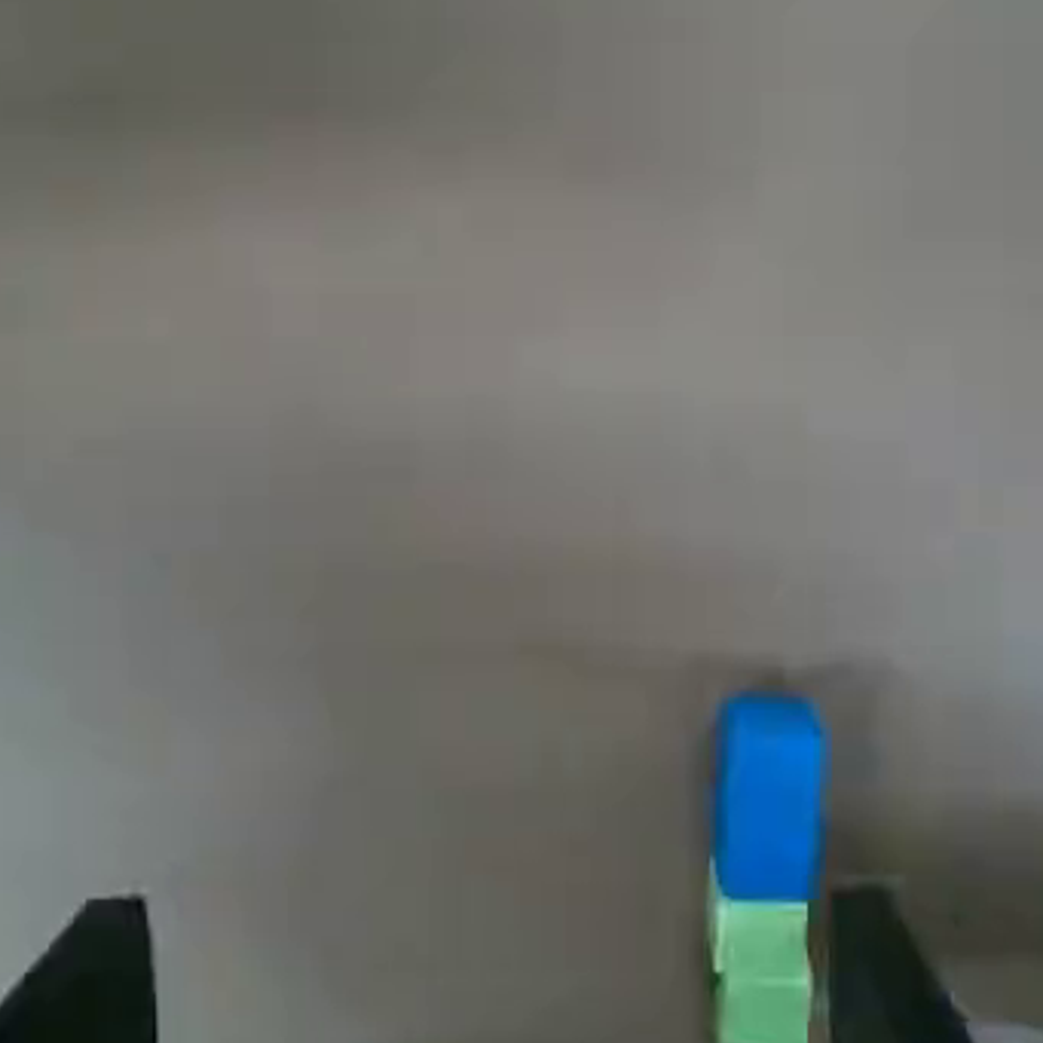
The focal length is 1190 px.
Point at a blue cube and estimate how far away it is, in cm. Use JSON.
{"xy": [763, 796], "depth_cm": 24.0}
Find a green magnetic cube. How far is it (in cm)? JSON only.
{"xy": [763, 1010], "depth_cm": 25.7}
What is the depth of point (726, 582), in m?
0.26
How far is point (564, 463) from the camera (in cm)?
25.2
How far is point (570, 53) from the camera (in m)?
0.23
